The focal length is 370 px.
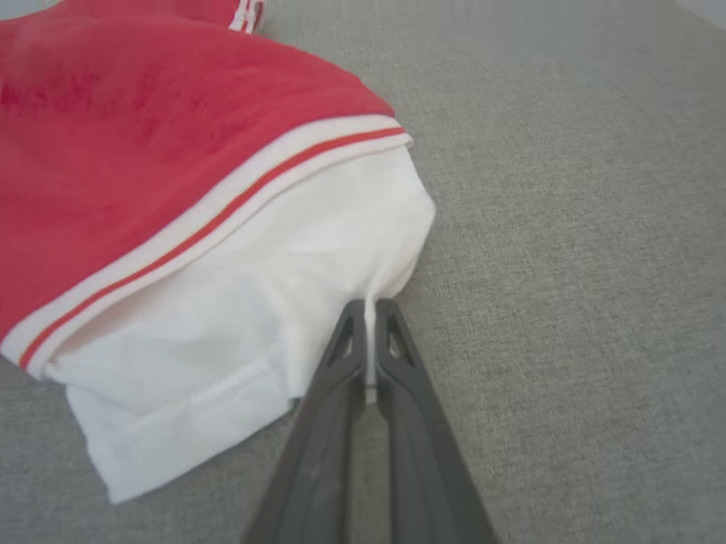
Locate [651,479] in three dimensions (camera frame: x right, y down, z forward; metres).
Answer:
(0.076, 0.055, 0.091)

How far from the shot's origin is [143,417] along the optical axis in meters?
0.101

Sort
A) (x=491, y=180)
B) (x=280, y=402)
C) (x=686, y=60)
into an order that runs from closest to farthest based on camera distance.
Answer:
(x=280, y=402)
(x=491, y=180)
(x=686, y=60)

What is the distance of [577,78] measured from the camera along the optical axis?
181 millimetres

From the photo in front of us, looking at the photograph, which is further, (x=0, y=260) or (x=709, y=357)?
(x=0, y=260)

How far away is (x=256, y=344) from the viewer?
10.5 centimetres

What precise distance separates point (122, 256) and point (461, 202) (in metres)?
0.117

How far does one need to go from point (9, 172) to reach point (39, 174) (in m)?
0.011

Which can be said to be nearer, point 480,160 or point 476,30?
point 480,160

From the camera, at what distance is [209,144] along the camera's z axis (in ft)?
0.458

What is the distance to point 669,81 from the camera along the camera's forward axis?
0.179 metres

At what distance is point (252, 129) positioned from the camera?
133 millimetres

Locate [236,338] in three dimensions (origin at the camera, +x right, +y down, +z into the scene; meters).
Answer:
(-0.035, 0.019, 0.106)

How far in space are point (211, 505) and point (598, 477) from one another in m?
0.102

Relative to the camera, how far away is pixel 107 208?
0.136 m

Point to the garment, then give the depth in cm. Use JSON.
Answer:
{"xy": [240, 302], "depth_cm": 10.8}

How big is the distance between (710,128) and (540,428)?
0.164 m

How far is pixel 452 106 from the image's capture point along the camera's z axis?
0.171 meters
